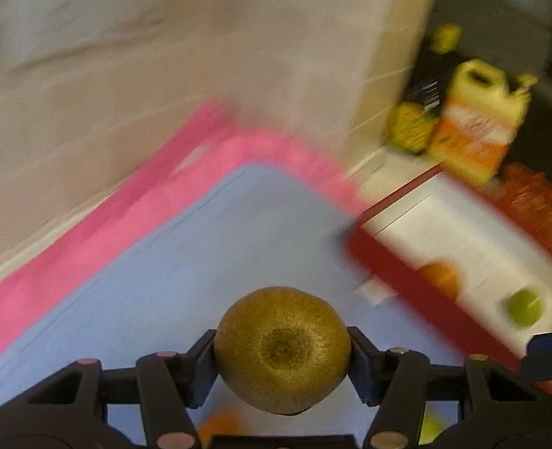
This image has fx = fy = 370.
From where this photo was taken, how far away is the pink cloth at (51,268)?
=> About 0.323 m.
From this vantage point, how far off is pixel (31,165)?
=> The depth is 0.291 m.
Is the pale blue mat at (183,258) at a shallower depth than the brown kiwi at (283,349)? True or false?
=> false
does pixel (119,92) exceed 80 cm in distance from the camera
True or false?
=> false
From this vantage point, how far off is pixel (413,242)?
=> That's 0.462 m.
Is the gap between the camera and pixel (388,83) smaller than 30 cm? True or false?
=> false
